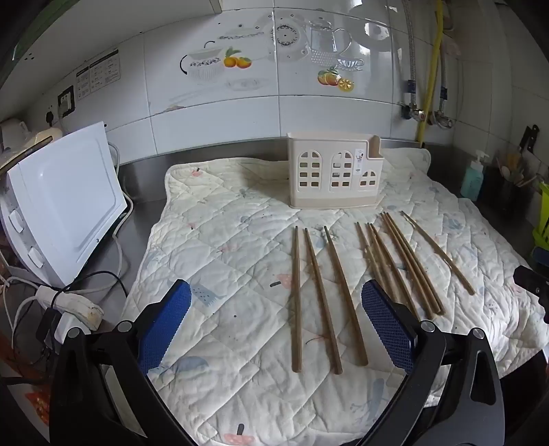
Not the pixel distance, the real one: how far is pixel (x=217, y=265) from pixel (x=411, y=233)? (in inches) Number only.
14
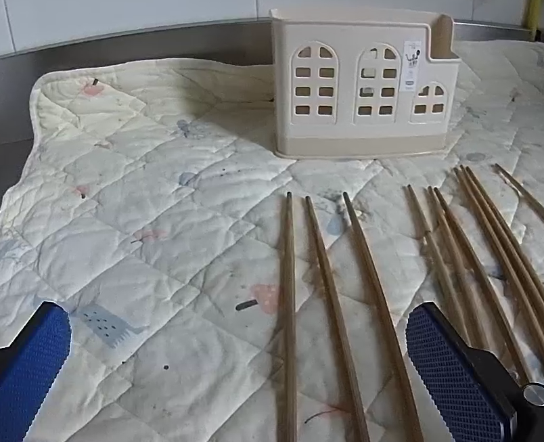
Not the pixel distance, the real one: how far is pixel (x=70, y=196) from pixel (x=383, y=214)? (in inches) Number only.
12
